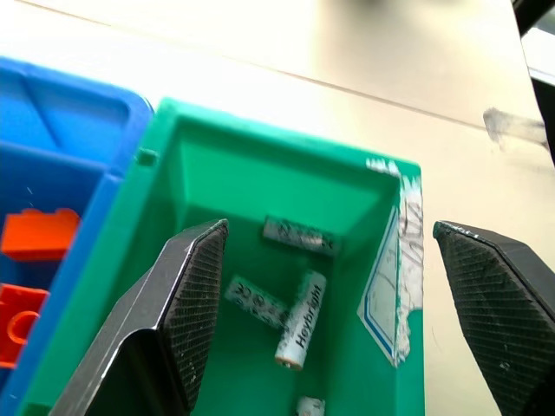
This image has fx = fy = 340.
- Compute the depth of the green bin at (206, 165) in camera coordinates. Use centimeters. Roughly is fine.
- It's about 17 centimeters away.
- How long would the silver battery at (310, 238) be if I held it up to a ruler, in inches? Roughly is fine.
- 2 inches or so.
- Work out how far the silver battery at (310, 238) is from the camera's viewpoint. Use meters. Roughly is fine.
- Close to 0.21 meters.
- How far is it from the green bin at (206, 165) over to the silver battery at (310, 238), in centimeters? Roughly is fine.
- My estimate is 8 centimeters.
